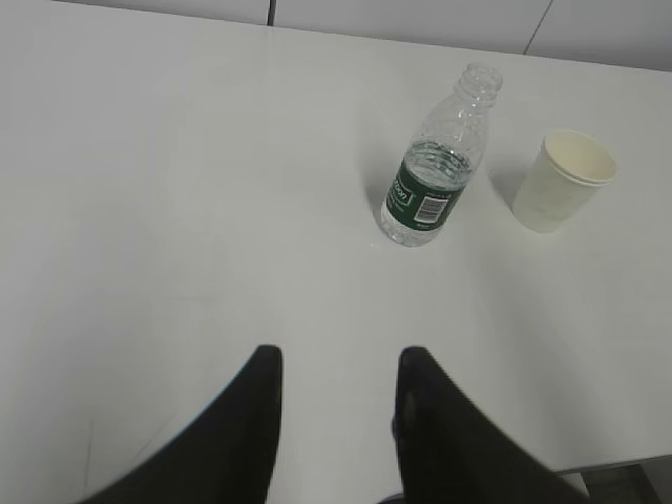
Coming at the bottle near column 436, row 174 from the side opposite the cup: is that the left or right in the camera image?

left

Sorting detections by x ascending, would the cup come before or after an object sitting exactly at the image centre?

after

